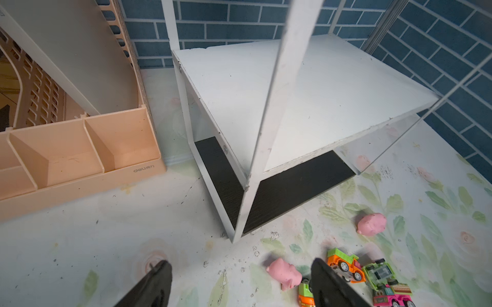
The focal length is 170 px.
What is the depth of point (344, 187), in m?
0.359
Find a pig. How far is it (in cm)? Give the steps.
Position in the image: (280, 270)
Opposite edges: (274, 261), (294, 286)
Size in the image = √((294 - 274)² + (286 - 261)²) = 32 px
Actual size ≈ 4.4 cm
Distance = focal length · actual size / size in the image = 170 · 4.4 / 32 = 23.4 cm
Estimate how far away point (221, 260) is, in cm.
26.2
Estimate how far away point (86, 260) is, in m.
0.238
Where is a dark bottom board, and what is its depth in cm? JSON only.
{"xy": [286, 190], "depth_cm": 32.5}
